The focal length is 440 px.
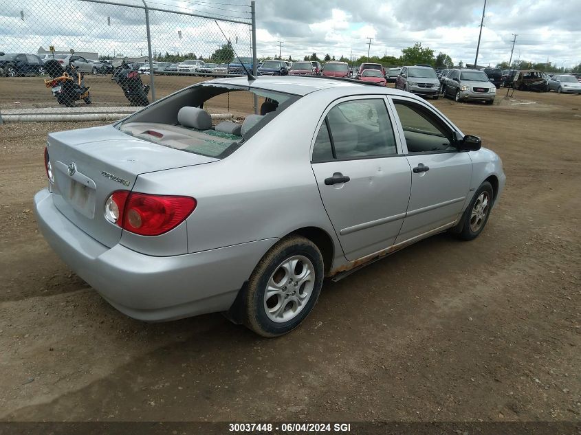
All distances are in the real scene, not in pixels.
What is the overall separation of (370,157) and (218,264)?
1.49 metres

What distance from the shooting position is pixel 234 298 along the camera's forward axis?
2627 millimetres

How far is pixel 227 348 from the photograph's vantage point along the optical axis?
9.43 feet

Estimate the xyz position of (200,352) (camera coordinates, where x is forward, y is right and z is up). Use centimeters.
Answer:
(282, -57, -86)

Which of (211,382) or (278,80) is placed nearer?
(211,382)

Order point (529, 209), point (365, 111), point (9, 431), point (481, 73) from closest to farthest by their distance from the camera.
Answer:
point (9, 431), point (365, 111), point (529, 209), point (481, 73)

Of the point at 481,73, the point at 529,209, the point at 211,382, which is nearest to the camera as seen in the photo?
the point at 211,382

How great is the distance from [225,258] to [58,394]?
1.15m

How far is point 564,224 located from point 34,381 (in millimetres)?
5864

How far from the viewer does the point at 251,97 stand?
152 inches

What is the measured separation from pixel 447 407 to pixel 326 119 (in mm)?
1932

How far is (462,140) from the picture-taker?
4.20 metres

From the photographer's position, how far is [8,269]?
365 cm

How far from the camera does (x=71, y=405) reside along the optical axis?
2320 mm

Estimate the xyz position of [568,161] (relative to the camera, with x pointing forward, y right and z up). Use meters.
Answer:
(9.62, 6.02, 1.22)

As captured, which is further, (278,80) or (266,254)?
(278,80)

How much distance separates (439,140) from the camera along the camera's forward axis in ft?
14.0

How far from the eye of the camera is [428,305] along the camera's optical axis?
3557 millimetres

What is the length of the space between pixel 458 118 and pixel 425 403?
15.5 meters

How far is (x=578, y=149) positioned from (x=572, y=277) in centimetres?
868

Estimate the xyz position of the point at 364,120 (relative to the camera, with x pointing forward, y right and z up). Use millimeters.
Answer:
(3371, 564, 737)

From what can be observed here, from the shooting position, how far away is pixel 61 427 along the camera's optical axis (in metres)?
2.18

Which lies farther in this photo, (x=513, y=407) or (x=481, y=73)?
(x=481, y=73)
